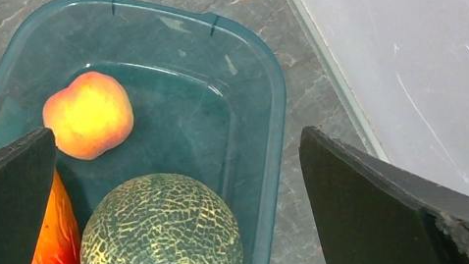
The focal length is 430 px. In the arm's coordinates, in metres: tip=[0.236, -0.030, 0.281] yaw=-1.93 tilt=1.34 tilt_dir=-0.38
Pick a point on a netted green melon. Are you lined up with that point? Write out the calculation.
Netted green melon: pixel (161, 257)
Where the gripper would land, going straight down: (164, 211)
Offset right in the picture ≈ -0.002 m
Offset up in the picture ≈ -0.029 m
Picture right, in the arm's axes = (cos(yaw), sin(yaw)) = (cos(-1.93), sin(-1.93)) = (-0.352, -0.936)
Picture up, in the arm's axes = (-sin(yaw), cos(yaw)) = (0.936, -0.352)
Move = offset right * picture right + offset up * picture up = -0.002 * (-0.352, -0.936) + (-0.029) * (0.936, -0.352) = (-0.026, 0.012) m
Goal = tip + move = (0.236, -0.030) + (-0.026, 0.012) = (0.210, -0.018) m
Distance to move = sqrt((-0.026)^2 + 0.012^2) = 0.029 m
Lined up (within 0.02 m)? 0.029 >= 0.02, so no
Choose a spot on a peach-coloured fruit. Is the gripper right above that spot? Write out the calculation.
Peach-coloured fruit: pixel (86, 112)
Where the gripper would land, going straight down: (164, 211)
Offset right in the picture ≈ -0.066 m
Offset up in the picture ≈ 0.090 m
Picture right, in the arm's axes = (cos(yaw), sin(yaw)) = (cos(-1.93), sin(-1.93)) = (-0.352, -0.936)
Picture up, in the arm's axes = (-sin(yaw), cos(yaw)) = (0.936, -0.352)
Move = offset right * picture right + offset up * picture up = -0.066 * (-0.352, -0.936) + 0.090 * (0.936, -0.352) = (0.107, 0.030) m
Goal = tip + move = (0.236, -0.030) + (0.107, 0.030) = (0.343, 0.000) m
Distance to move = sqrt(0.107^2 + 0.030^2) = 0.111 m
Lined up (within 0.02 m)? 0.111 >= 0.02, so no
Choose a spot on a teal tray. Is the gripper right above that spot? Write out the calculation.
Teal tray: pixel (193, 66)
Where the gripper would land, going straight down: (164, 211)
Offset right in the picture ≈ 0.033 m
Offset up in the picture ≈ 0.169 m
Picture right, in the arm's axes = (cos(yaw), sin(yaw)) = (cos(-1.93), sin(-1.93)) = (-0.352, -0.936)
Picture up, in the arm's axes = (-sin(yaw), cos(yaw)) = (0.936, -0.352)
Move = offset right * picture right + offset up * picture up = 0.033 * (-0.352, -0.936) + 0.169 * (0.936, -0.352) = (0.147, -0.090) m
Goal = tip + move = (0.236, -0.030) + (0.147, -0.090) = (0.383, -0.120) m
Distance to move = sqrt(0.147^2 + (-0.090)^2) = 0.172 m
Lined up (within 0.02 m)? 0.172 >= 0.02, so no
